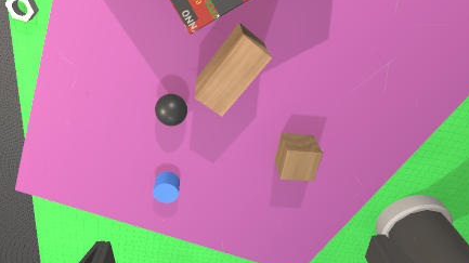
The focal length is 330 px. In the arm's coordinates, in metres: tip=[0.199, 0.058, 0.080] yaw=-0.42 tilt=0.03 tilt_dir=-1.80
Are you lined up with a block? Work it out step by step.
Block: at (231, 69)
Where the gripper would land: (224, 88)
Gap right in the image ≈ 0.005 m
Gap up in the image ≈ 0.016 m
Image right, in the arm's axes = (cos(yaw), sin(yaw)) = (cos(-0.42), sin(-0.42)) = (0.913, -0.408)
Image up, in the arm's axes = (-sin(yaw), cos(yaw)) = (0.408, 0.913)
Move = gap right * image right + gap up * image up = 0.005 * (0.913, -0.408) + 0.016 * (0.408, 0.913) = (0.011, 0.013) m
Goal = tip + move = (0.199, 0.058) + (0.011, 0.013) = (0.210, 0.071) m
Length of the move = sqrt(0.011^2 + 0.013^2) = 0.017 m
Lined up (within 0.02 m)? 0.017 < 0.02, so yes
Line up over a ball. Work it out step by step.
Ball: at (171, 109)
Where the gripper would land: (224, 88)
Gap right in the image ≈ -0.048 m
Gap up in the image ≈ -0.028 m
Image right, in the arm's axes = (cos(yaw), sin(yaw)) = (cos(-0.42), sin(-0.42)) = (0.913, -0.408)
Image up, in the arm's axes = (-sin(yaw), cos(yaw)) = (0.408, 0.913)
Move = gap right * image right + gap up * image up = -0.048 * (0.913, -0.408) + (-0.028) * (0.408, 0.913) = (-0.055, -0.006) m
Goal = tip + move = (0.199, 0.058) + (-0.055, -0.006) = (0.144, 0.052) m
Length of the move = sqrt((-0.055)^2 + (-0.006)^2) = 0.055 m
Lined up to begin with (within 0.02 m)? 0.055 >= 0.02, so no
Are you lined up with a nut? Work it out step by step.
Nut: at (16, 10)
Where the gripper would land: (224, 88)
Gap right in the image ≈ -0.174 m
Gap up in the image ≈ 0.055 m
Image right, in the arm's axes = (cos(yaw), sin(yaw)) = (cos(-0.42), sin(-0.42)) = (0.913, -0.408)
Image up, in the arm's axes = (-sin(yaw), cos(yaw)) = (0.408, 0.913)
Move = gap right * image right + gap up * image up = -0.174 * (0.913, -0.408) + 0.055 * (0.408, 0.913) = (-0.136, 0.121) m
Goal = tip + move = (0.199, 0.058) + (-0.136, 0.121) = (0.063, 0.179) m
Length of the move = sqrt((-0.136)^2 + 0.121^2) = 0.182 m
Lined up (within 0.02 m)? 0.182 >= 0.02, so no
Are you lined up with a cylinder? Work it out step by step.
Cylinder: at (166, 187)
Where the gripper would land: (224, 88)
Gap right in the image ≈ -0.062 m
Gap up in the image ≈ -0.128 m
Image right, in the arm's axes = (cos(yaw), sin(yaw)) = (cos(-0.42), sin(-0.42)) = (0.913, -0.408)
Image up, in the arm's axes = (-sin(yaw), cos(yaw)) = (0.408, 0.913)
Move = gap right * image right + gap up * image up = -0.062 * (0.913, -0.408) + (-0.128) * (0.408, 0.913) = (-0.109, -0.092) m
Goal = tip + move = (0.199, 0.058) + (-0.109, -0.092) = (0.090, -0.034) m
Length of the move = sqrt((-0.109)^2 + (-0.092)^2) = 0.143 m
Lined up (within 0.02 m)? 0.143 >= 0.02, so no
